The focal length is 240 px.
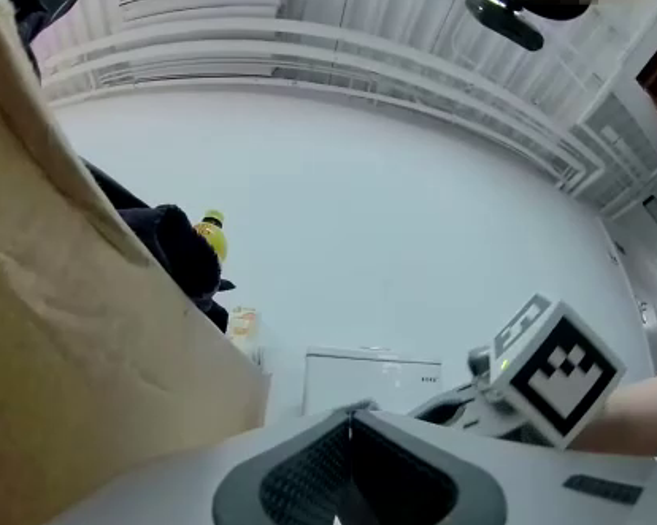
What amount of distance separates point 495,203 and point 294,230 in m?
1.351

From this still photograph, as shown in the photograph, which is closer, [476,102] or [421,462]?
[421,462]

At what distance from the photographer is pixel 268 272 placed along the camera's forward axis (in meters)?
0.863

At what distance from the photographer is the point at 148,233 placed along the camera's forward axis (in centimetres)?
9.7

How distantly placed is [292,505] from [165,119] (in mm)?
1967

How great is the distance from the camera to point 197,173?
109.8cm

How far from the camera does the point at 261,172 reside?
1161 mm

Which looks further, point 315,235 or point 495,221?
point 495,221

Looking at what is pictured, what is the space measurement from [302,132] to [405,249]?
3.232ft

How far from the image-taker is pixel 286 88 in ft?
5.816

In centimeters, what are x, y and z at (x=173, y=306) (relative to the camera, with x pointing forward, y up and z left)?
(12.1, -2.2, 8.6)

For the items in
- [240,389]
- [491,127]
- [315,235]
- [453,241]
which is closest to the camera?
[240,389]

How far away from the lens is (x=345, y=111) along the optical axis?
5.510 feet

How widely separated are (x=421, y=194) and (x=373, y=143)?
1.625 ft

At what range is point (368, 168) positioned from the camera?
4.297 feet

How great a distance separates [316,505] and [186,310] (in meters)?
0.126

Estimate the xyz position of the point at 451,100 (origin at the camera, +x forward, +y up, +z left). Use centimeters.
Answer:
(172.2, 140.7, -99.5)

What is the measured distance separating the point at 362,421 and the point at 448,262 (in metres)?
1.088

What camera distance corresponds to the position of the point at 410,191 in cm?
126.7

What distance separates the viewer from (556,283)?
1131 mm

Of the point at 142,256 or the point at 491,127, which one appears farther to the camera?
the point at 491,127

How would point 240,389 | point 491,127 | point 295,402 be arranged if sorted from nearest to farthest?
point 240,389 < point 295,402 < point 491,127

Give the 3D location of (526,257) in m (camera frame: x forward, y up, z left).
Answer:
(1.178, 0.065, -1.178)
